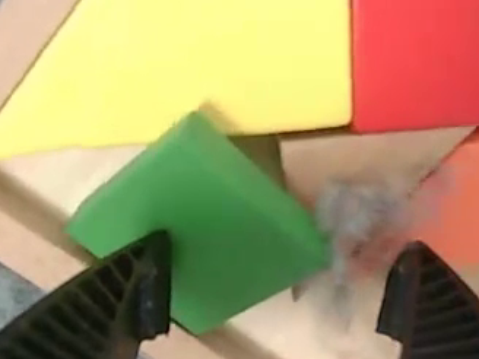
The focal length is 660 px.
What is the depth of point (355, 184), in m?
0.119
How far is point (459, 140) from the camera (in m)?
0.117
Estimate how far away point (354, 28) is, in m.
0.109
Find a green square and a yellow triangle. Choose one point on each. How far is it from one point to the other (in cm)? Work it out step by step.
Green square: pixel (246, 242), depth ≈ 11.6 cm
Yellow triangle: pixel (216, 10), depth ≈ 10.9 cm
Difference across the image ≈ 4.0 cm
Depth difference = 11.6 − 10.9 = 0.7 cm
Total distance = √(difference across the image² + depth difference²) = √(4.0² + 0.7²) = 4.1 cm
